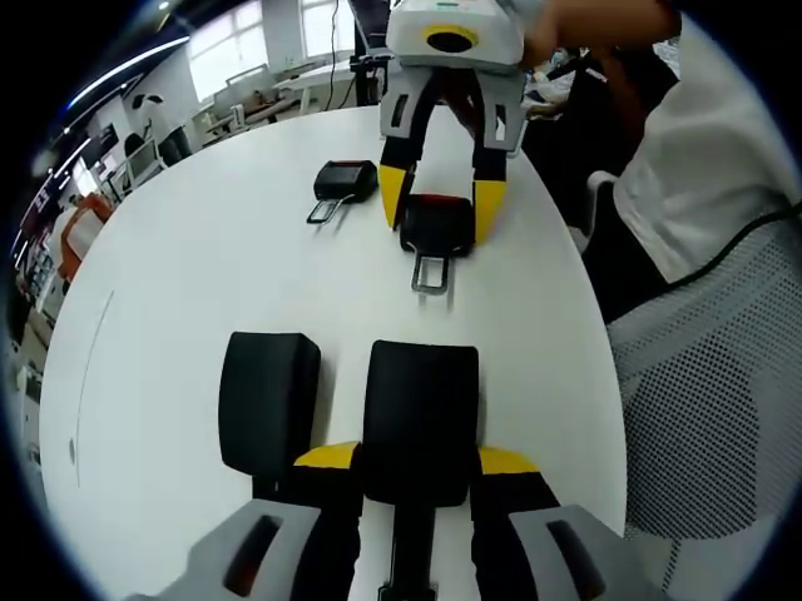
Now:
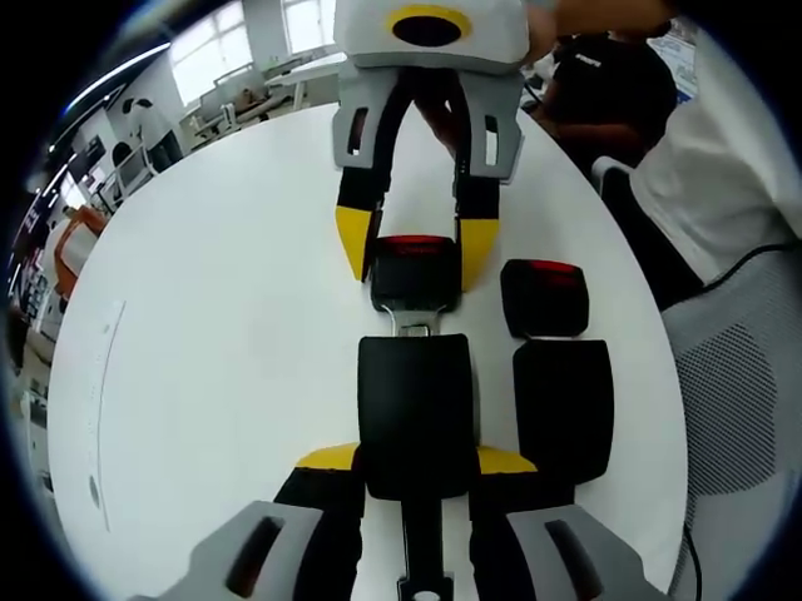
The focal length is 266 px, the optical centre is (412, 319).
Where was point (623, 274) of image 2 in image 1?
[558, 276]
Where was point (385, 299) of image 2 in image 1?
moved
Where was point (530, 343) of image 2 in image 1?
moved
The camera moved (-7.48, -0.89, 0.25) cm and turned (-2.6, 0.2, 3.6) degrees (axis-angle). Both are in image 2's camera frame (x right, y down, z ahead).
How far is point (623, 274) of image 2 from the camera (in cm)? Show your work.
In image 1: (558, 276)
Lens distortion: too large to triangulate
Depth by eye ≈ 17.4 cm
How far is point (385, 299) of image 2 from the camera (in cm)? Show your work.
In image 1: it moved, so can't triangulate
Depth by eye ≈ 14.7 cm
